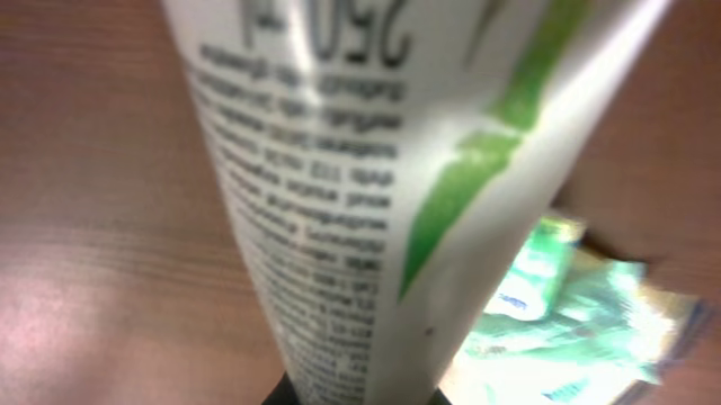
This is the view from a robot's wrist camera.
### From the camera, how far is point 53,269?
Point 53,269 appears at a camera distance of 0.317 m.

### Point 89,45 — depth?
The camera is separated from point 89,45 by 0.274 m.

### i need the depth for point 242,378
Looking through the camera, point 242,378 is about 0.333 m away.

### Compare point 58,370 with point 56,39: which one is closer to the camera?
The nearer to the camera, of point 58,370 and point 56,39, is point 56,39.

